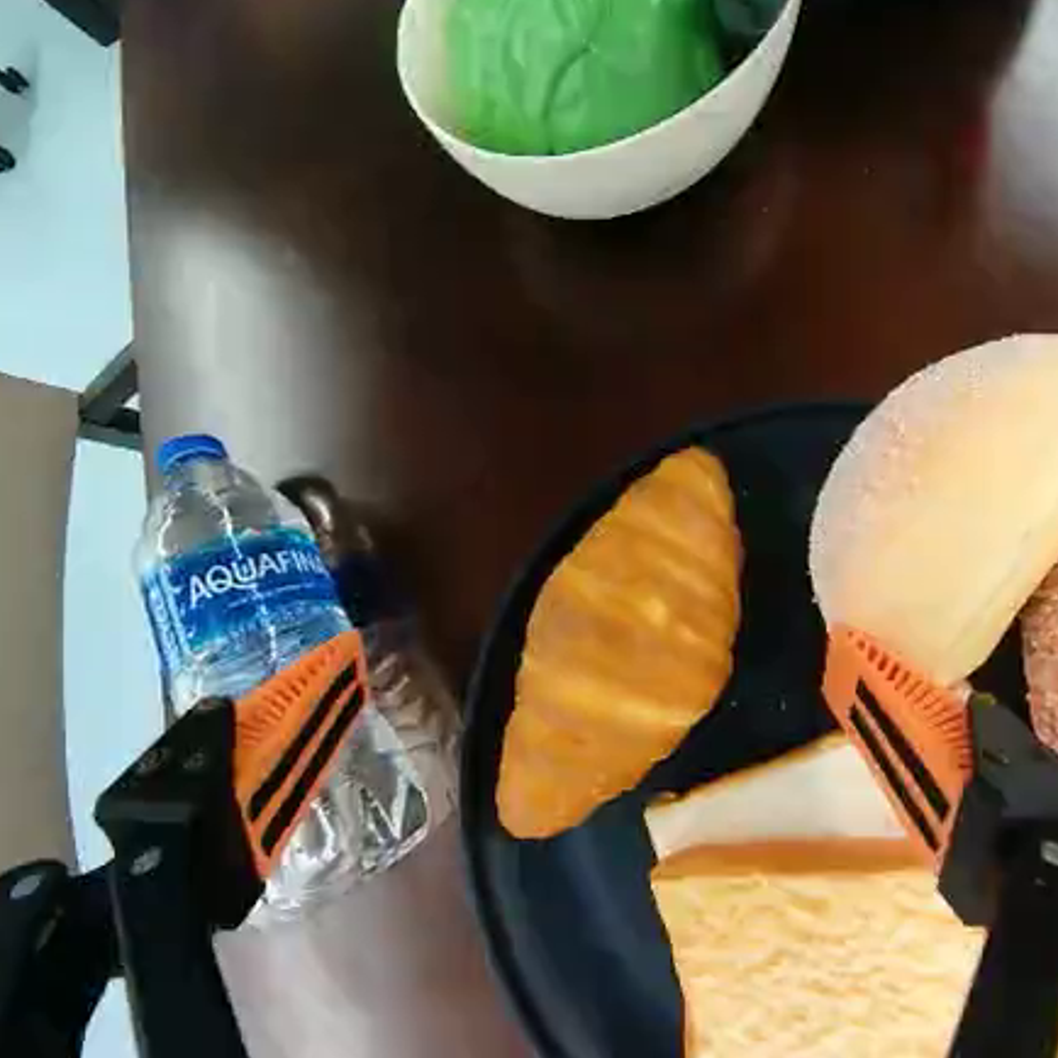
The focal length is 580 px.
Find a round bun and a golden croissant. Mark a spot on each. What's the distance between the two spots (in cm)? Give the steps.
Round bun: pixel (971, 476), depth ~ 15.0 cm
Golden croissant: pixel (630, 635), depth ~ 17.8 cm
Difference in the image plane ~ 9.9 cm
Depth difference = 17.8 - 15.0 = 2.8 cm
Distance = sqrt(difference in the image plane**2 + depth difference**2) = sqrt(9.9**2 + 2.8**2) = 10.3 cm
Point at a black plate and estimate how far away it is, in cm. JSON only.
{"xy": [564, 908], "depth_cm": 19.8}
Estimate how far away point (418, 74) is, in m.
0.238
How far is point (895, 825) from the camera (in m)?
0.161
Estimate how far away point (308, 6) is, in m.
0.365
